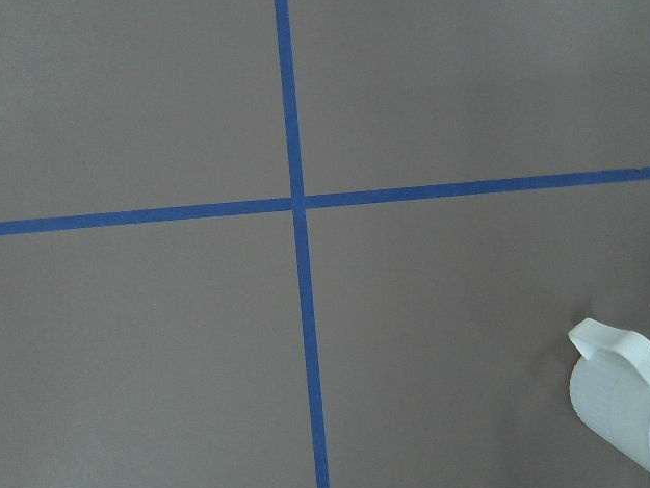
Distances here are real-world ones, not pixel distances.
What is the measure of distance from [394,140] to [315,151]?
0.061 metres

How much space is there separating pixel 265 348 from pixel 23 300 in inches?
7.35

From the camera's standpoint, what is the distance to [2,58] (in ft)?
1.192

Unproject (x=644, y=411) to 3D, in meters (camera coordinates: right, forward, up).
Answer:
(0.198, 0.298, -0.104)

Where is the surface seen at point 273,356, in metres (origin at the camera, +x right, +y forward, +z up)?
(-0.040, 0.370, -0.086)

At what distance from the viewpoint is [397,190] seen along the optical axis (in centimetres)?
37.3

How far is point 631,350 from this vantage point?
0.309 m

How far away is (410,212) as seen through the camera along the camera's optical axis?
37.3 centimetres

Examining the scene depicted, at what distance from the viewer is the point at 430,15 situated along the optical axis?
0.374 meters

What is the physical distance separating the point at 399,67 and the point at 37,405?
0.378m

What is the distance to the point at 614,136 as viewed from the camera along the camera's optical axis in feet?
1.242

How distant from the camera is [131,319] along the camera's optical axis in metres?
0.367

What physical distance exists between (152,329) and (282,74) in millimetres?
218

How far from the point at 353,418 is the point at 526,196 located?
218mm

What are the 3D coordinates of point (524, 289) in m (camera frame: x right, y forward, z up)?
(0.155, 0.376, -0.036)

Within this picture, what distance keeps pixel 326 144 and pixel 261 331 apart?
0.498 ft

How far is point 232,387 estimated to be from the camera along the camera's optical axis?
36.9 cm

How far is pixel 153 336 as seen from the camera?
0.367 meters
